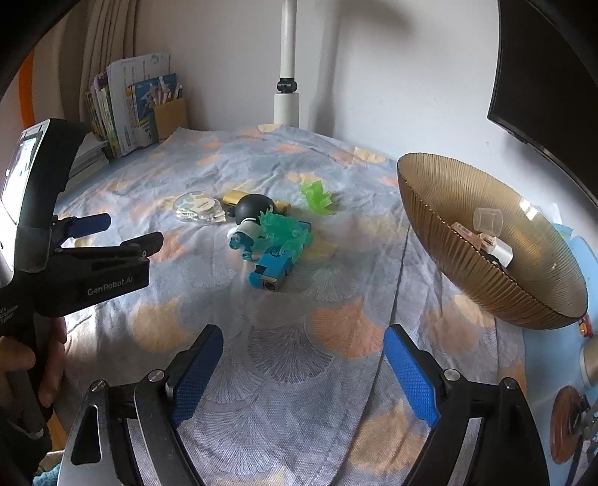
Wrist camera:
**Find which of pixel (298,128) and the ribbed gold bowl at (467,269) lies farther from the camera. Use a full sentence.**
Of pixel (298,128) and the ribbed gold bowl at (467,269), the more remote from the camera is pixel (298,128).

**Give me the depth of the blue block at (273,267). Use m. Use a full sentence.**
The photo places the blue block at (273,267) at a depth of 0.172 metres.

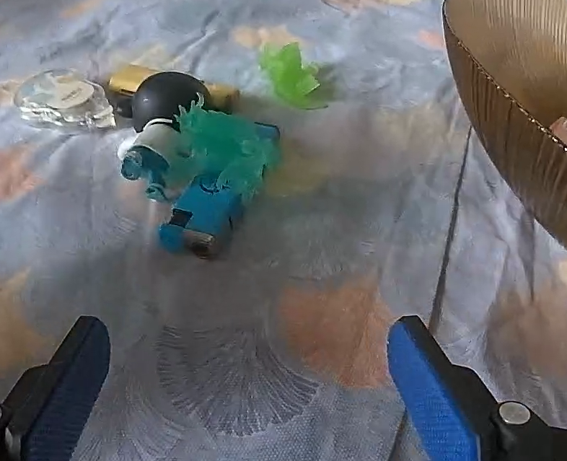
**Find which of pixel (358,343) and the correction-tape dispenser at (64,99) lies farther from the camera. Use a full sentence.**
Of pixel (358,343) and the correction-tape dispenser at (64,99), the more remote from the camera is the correction-tape dispenser at (64,99).

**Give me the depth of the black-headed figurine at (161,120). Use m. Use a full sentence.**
The photo places the black-headed figurine at (161,120) at a depth of 0.191 metres.

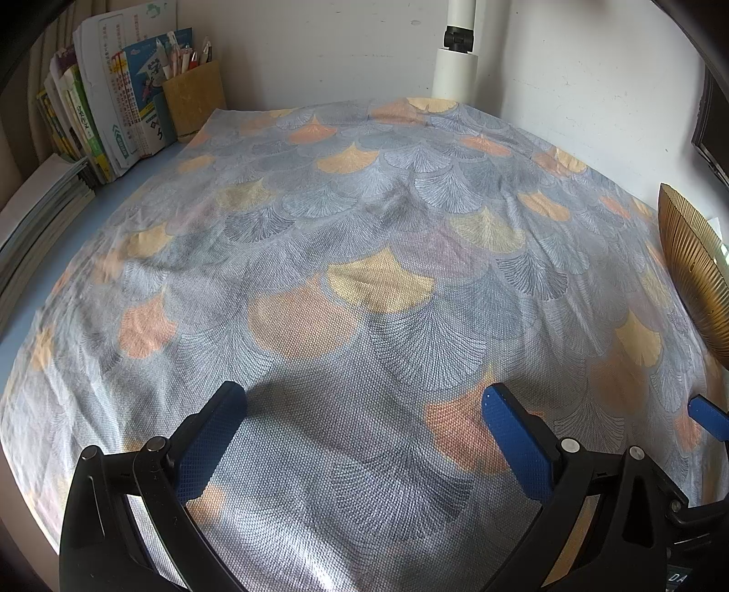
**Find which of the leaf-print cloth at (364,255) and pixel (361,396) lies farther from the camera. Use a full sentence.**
Of the leaf-print cloth at (364,255) and pixel (361,396), the more remote from the camera is the leaf-print cloth at (364,255).

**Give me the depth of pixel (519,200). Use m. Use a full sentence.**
The photo places pixel (519,200) at a depth of 0.201 metres.

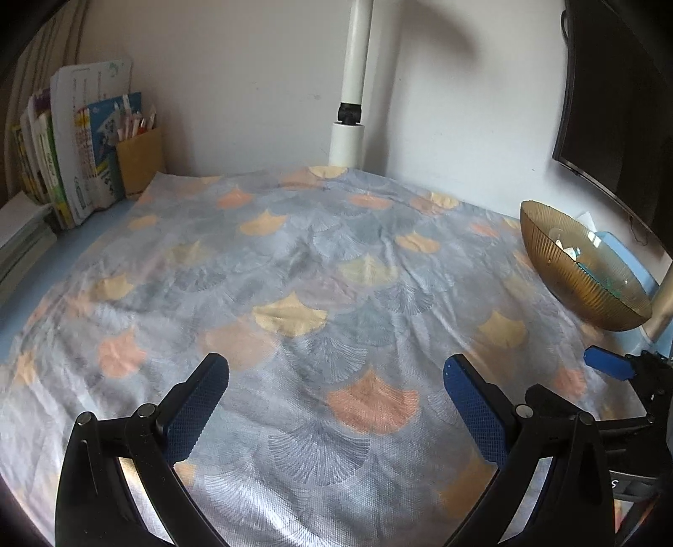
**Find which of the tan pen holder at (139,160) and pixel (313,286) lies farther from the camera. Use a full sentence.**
Of the tan pen holder at (139,160) and pixel (313,286), the more remote from the camera is the tan pen holder at (139,160).

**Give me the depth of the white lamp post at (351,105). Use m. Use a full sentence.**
The photo places the white lamp post at (351,105) at a depth of 0.287 metres.

